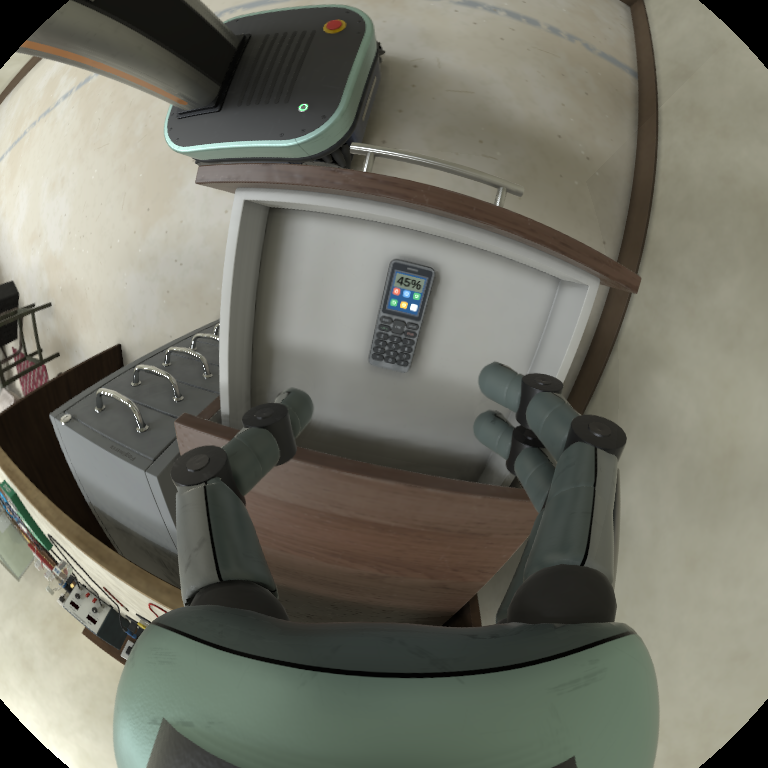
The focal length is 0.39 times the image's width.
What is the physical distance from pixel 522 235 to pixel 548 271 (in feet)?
0.29

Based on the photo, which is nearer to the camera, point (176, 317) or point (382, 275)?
point (382, 275)

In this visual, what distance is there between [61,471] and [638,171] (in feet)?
7.16

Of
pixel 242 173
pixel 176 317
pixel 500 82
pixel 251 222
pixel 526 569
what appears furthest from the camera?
pixel 176 317

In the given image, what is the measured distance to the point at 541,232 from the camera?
192 mm

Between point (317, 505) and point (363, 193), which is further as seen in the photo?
point (317, 505)

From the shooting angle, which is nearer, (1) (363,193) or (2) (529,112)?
(1) (363,193)

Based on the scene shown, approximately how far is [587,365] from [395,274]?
2.650ft

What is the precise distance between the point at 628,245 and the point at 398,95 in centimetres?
78.0

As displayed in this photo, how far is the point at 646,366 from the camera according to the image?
0.55 m

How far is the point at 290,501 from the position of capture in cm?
28.9

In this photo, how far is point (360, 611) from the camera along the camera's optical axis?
0.40m

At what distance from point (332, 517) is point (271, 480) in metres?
0.08

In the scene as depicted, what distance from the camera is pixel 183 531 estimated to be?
2.11 inches

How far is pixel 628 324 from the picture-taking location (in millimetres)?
629

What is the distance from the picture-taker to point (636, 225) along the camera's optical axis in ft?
1.86

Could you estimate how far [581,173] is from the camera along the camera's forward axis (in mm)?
576

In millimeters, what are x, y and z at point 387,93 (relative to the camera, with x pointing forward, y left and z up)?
(532, -9, 778)

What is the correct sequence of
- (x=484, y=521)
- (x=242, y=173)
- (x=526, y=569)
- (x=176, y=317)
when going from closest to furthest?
(x=526, y=569), (x=242, y=173), (x=484, y=521), (x=176, y=317)

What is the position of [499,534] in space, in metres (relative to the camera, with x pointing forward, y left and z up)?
(0.297, -0.133, -0.173)

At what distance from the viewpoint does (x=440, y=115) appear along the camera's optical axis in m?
0.56

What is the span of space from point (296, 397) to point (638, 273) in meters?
0.94

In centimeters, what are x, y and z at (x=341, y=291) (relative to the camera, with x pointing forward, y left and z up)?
(30.5, 4.5, 9.8)
